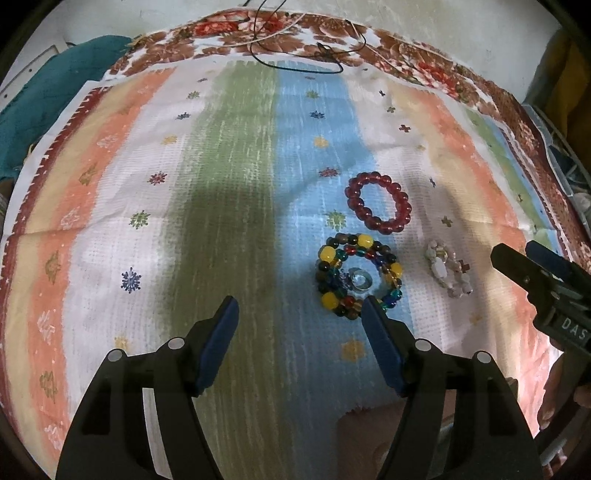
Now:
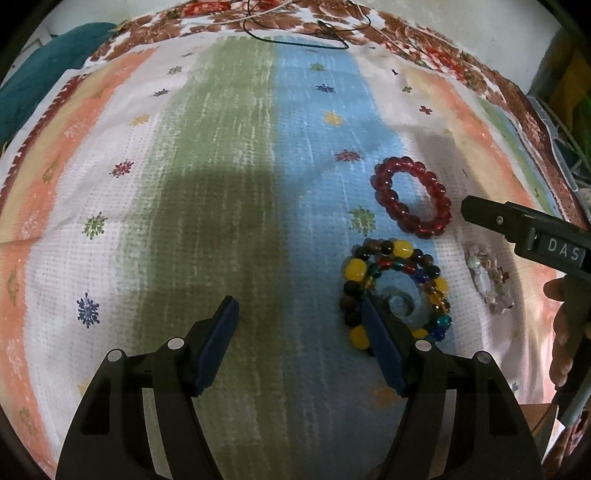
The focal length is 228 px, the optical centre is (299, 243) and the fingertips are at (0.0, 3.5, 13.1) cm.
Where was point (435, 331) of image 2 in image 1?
[388, 300]
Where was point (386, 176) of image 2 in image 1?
[356, 187]
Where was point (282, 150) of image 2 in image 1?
[279, 169]
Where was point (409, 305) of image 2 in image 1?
[369, 282]
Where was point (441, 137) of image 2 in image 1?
[413, 153]
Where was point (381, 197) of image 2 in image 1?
[351, 203]
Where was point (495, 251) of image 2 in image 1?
[455, 247]
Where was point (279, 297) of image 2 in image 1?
[273, 270]
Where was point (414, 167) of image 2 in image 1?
[381, 180]
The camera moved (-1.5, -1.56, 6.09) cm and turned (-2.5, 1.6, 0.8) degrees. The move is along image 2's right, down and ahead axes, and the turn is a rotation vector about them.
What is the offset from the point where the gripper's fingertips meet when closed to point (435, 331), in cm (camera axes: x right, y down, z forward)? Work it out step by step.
Match in image 1: (388, 300)
Lens distortion: too large to triangulate
Depth by eye ≈ 11.5 cm
Right of the camera ≈ 8.4 cm
Down from the camera ≈ 5.4 cm
Offset = (right, down, depth) - fingertips = (8.4, 5.4, 11.5) - (0.0, 3.5, 13.1) = (8.4, 1.9, -1.6) cm
Between the fingers? no
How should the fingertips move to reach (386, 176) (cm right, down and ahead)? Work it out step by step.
Match in image 1: (356, 187)
Lens distortion: too large to triangulate
Depth by eye ≈ 16.5 cm
Right of the camera ≈ 6.8 cm
Down from the camera ≈ -5.3 cm
Offset = (right, down, depth) - fingertips = (6.8, -5.3, 16.5) - (0.0, 3.5, 13.1) = (6.8, -8.8, 3.4) cm
Between the fingers? no
